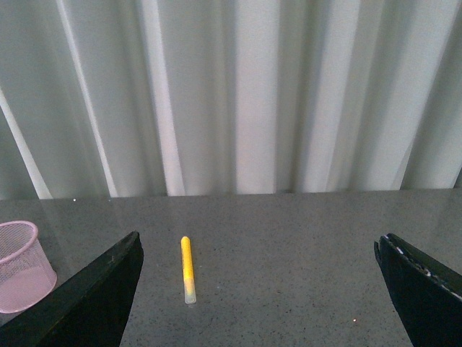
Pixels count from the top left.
Projected onto the approach axis, the distance from the fingertips to the yellow pen comes to two hundred thirty-six millimetres.
The alignment correction needed for the yellow pen in the end effector's frame is seventy-five millimetres to the left and two hundred eighty-seven millimetres down.
